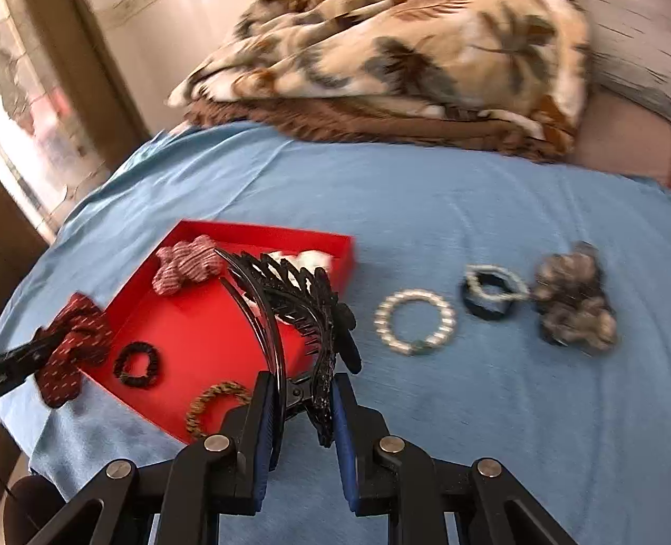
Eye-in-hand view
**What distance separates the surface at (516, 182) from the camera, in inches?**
15.9

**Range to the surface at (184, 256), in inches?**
13.3

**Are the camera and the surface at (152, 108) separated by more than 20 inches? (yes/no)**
yes

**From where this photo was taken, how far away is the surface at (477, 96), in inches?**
16.4

